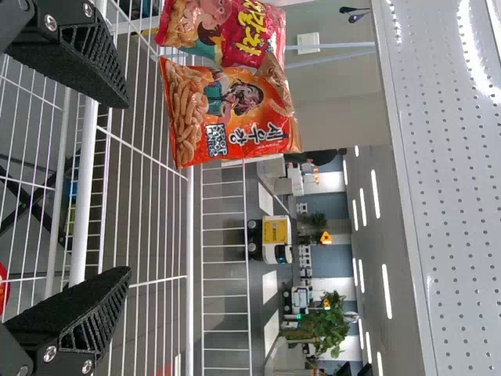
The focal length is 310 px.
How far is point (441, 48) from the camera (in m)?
0.50
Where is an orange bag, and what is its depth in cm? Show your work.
Position in the image: (228, 113)
Edges: (169, 112), (291, 96)
Size in pixels = sqrt((291 - 169)^2 + (112 - 96)^2) = 123 px
Actual size: about 19.4 cm
Depth = focal length * actual size / size in pixels = 310 * 19.4 / 123 = 48.9 cm
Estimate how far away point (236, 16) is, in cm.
49.9
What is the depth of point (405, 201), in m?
0.47
